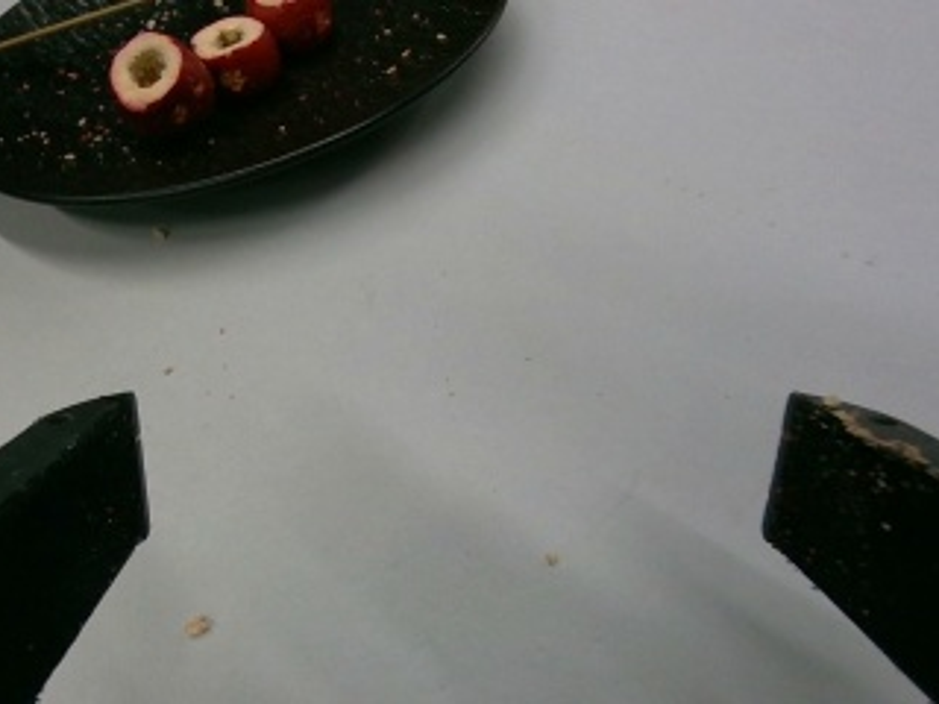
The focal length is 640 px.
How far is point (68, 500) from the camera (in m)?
0.073
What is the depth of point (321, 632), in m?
0.118
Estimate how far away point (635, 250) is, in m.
0.161
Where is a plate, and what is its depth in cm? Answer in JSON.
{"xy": [39, 139], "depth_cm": 21.4}
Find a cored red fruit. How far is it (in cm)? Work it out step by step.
Location: (159, 74)
Opposite edges: (117, 102), (199, 61)
Size in the image = √((199 − 117)² + (102 − 61)²) = 92 px
Actual size ≈ 2.7 cm
Distance = focal length × actual size / size in the image = 640 × 2.7 / 92 = 18.8 cm
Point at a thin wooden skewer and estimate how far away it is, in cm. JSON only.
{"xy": [36, 36], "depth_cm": 25.6}
